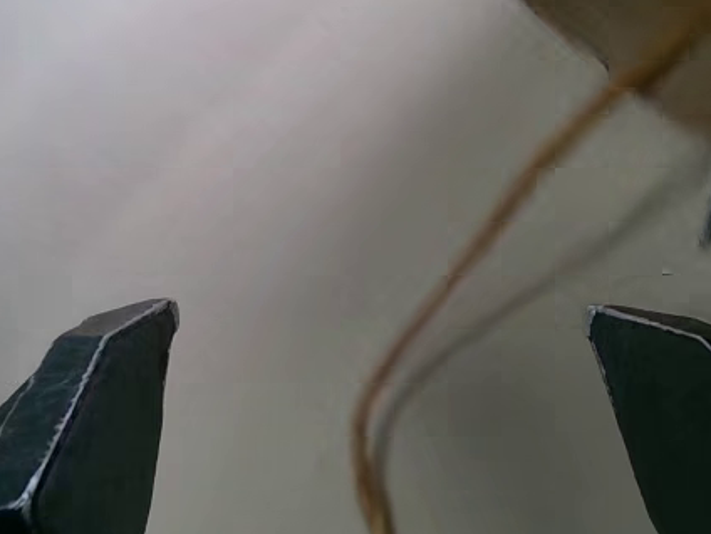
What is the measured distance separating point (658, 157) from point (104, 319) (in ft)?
0.397

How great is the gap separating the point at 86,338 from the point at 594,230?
0.368ft

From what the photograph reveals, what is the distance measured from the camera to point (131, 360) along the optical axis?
79 mm

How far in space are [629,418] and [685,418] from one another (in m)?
0.014

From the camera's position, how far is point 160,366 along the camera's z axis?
0.310 feet

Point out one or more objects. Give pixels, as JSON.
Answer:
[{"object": "handle cord", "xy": [403, 343]}]

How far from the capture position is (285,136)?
0.665 feet

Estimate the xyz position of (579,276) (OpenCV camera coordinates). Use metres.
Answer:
(0.049, 0.002, 0.145)

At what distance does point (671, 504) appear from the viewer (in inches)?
3.33

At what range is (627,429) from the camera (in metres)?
0.096

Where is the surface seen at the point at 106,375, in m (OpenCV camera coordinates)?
(-0.027, 0.012, 0.070)

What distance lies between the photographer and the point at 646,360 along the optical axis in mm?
91

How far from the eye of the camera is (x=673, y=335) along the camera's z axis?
8.4 centimetres

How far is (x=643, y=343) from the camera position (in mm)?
92
